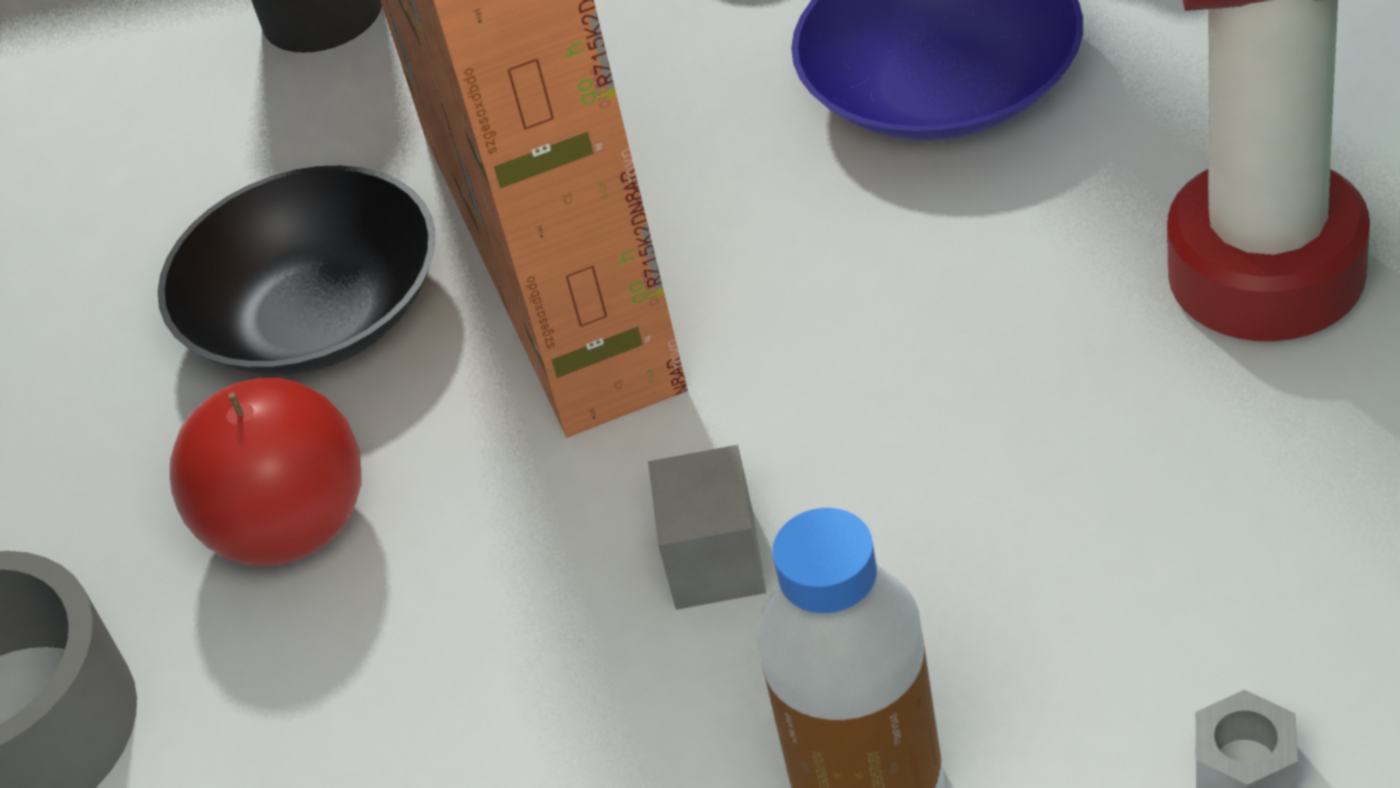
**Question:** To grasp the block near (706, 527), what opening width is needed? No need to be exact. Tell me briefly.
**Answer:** Something like 35 millimetres.

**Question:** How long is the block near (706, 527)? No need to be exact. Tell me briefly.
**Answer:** That's around 54 millimetres.

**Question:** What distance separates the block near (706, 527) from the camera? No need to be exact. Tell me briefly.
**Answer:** Around 835 millimetres.

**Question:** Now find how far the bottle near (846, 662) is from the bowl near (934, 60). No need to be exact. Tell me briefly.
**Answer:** 406 millimetres or so.

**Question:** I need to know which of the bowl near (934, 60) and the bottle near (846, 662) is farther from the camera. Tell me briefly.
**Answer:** The bowl lies farther out.

